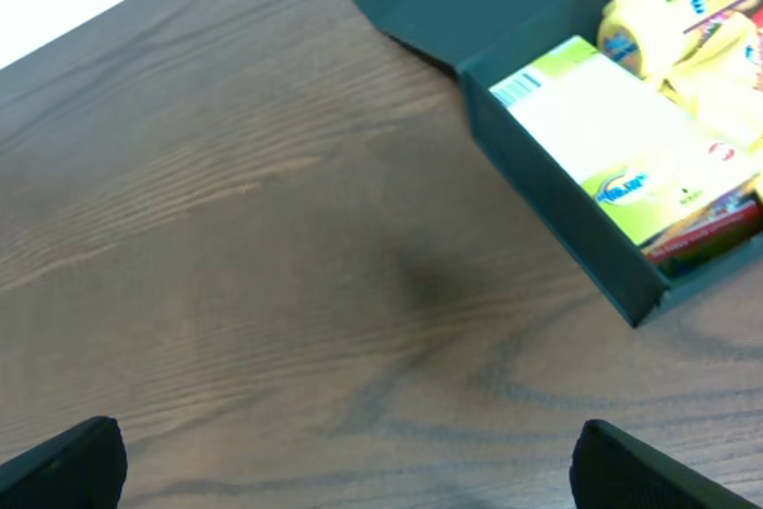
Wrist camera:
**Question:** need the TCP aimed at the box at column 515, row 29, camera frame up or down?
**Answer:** up

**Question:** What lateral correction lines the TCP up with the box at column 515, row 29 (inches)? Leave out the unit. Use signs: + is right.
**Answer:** 4.5

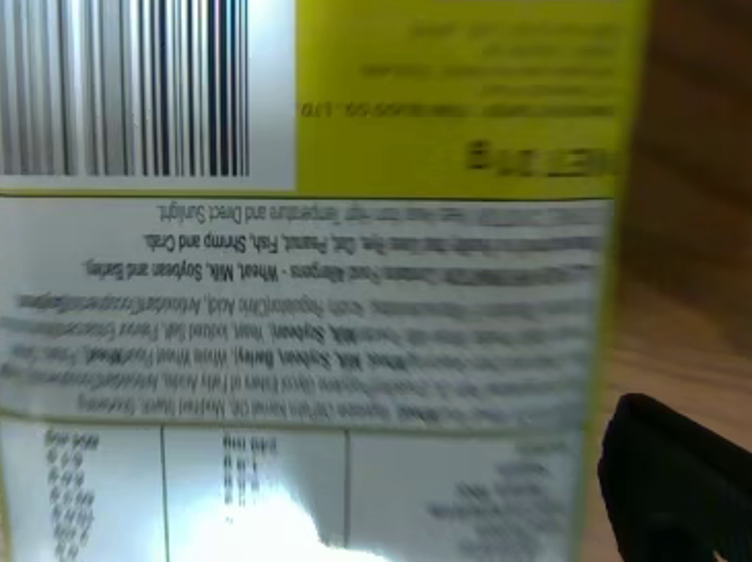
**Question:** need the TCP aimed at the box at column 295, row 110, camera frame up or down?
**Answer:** up

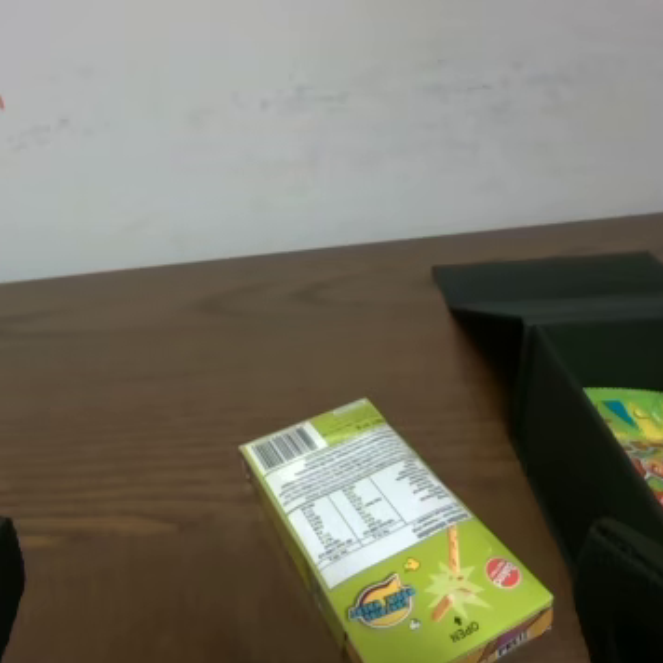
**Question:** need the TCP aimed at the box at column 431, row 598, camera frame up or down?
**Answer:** down

